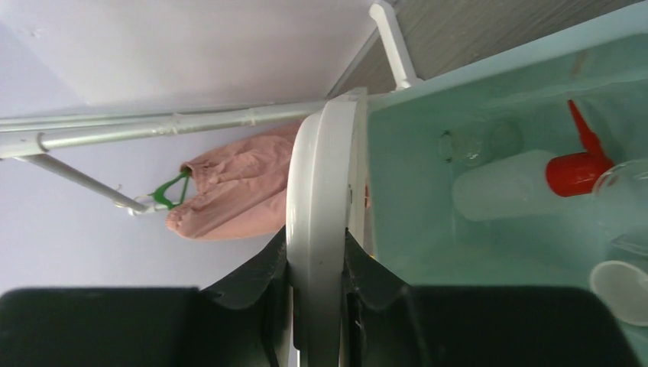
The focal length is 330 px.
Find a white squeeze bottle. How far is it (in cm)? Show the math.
Location: (518, 186)
Endpoints: (473, 219), (595, 135)
Size in pixels = sqrt((595 - 473)^2 + (219 - 135)^2) = 148 px
Physical size ≈ 14.0 cm
Distance = focal length * physical size / size in pixels = 330 * 14.0 / 148 = 31.2 cm
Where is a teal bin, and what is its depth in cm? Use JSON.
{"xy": [584, 65], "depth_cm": 25.8}
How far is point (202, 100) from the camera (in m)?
0.830
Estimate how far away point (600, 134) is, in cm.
26.8
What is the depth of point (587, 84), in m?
0.272
